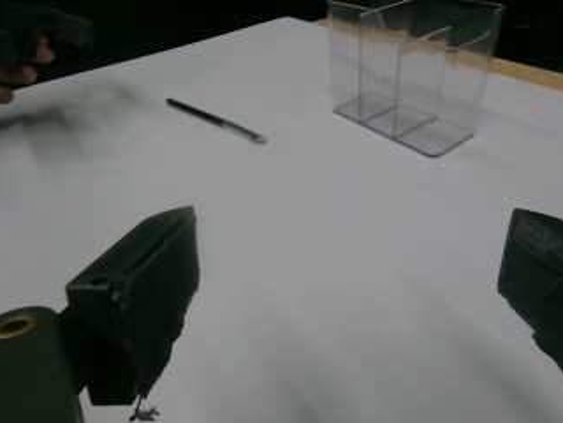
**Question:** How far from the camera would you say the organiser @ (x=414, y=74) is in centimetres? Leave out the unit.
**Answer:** 27.4

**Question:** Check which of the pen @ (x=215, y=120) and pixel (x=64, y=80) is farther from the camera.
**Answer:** pixel (x=64, y=80)

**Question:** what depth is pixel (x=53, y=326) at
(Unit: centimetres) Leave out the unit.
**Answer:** 6.5

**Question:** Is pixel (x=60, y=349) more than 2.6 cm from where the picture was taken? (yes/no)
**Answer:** Yes

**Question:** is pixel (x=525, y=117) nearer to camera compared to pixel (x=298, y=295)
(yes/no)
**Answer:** No

